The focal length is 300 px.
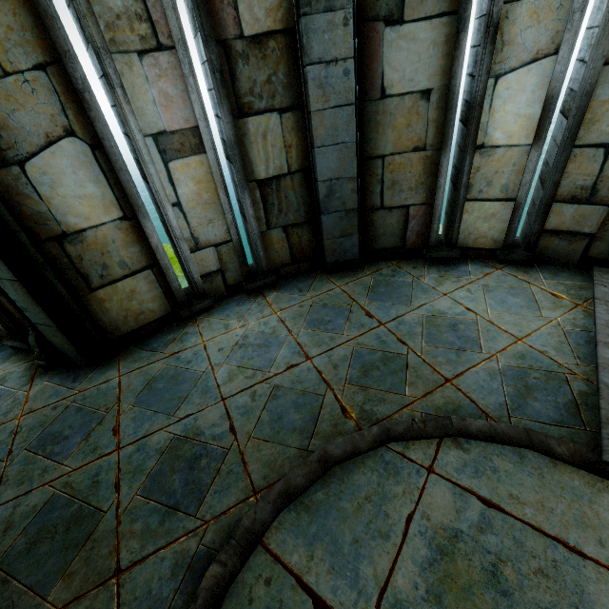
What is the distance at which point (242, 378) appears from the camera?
10.2 feet

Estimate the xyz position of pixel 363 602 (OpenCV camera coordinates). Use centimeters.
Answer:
(33, 166, 170)

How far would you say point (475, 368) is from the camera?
9.26ft

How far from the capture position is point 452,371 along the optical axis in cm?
283

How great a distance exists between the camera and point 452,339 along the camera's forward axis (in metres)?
3.14

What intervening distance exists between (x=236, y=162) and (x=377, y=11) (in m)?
1.94

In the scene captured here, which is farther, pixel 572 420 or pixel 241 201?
pixel 241 201

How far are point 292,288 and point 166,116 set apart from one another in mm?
2375

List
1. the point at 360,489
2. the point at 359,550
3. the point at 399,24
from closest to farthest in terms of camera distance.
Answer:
the point at 359,550 < the point at 360,489 < the point at 399,24

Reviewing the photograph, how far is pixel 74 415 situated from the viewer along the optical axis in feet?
9.84

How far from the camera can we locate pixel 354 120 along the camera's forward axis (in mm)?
3299

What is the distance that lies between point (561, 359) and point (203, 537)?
3.30 meters

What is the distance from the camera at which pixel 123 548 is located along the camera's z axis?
6.73 ft

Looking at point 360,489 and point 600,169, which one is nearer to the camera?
point 360,489

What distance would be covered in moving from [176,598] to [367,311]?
9.57 feet

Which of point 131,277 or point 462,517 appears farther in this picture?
point 131,277

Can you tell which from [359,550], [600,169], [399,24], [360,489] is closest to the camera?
[359,550]

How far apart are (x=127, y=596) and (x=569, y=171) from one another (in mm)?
5295

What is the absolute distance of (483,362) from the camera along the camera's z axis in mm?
2869

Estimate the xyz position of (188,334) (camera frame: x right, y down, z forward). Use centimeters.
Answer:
(-143, 37, 376)

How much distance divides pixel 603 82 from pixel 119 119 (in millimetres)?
4595

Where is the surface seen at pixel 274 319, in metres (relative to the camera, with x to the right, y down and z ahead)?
(-0.37, 0.18, 3.78)

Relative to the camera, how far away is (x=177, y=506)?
2.22m
